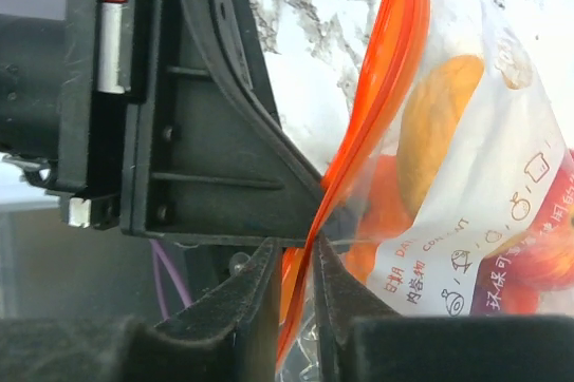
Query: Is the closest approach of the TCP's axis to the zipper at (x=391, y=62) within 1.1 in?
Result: No.
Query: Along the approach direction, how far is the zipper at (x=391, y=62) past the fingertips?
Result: It's 4.2 cm.
